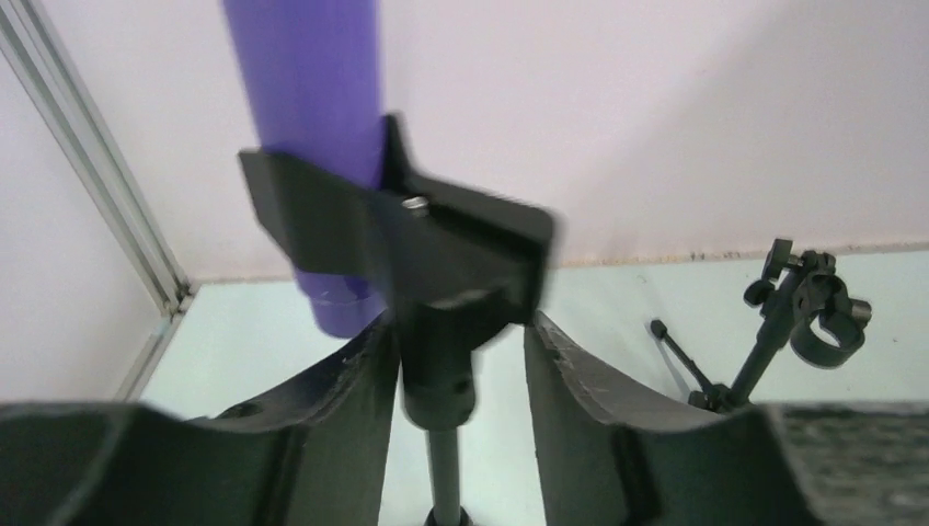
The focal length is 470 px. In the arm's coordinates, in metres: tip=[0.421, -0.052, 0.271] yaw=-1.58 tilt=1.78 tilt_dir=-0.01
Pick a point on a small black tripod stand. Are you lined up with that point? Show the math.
Small black tripod stand: at (807, 298)
Spot straight below the gripper: (462, 323)
Error right in the image: about 0.196 m
Error up in the image: about 0.096 m
Image right, in the arm's axes = (cos(yaw), sin(yaw)) = (cos(-1.58), sin(-1.58)) = (-0.009, -1.000)
Image up, in the arm's axes = (-sin(yaw), cos(yaw)) = (1.000, -0.009)
Move = error right * image right + error up * image up = 0.196 * (-0.009, -1.000) + 0.096 * (1.000, -0.009) = (0.094, -0.197) m
Goal = tip + move = (0.421, -0.052) + (0.094, -0.197) = (0.515, -0.249) m
Length of the move = sqrt(0.094^2 + (-0.197)^2) = 0.218 m
Lined up (within 0.02 m)? 0.218 >= 0.02, so no
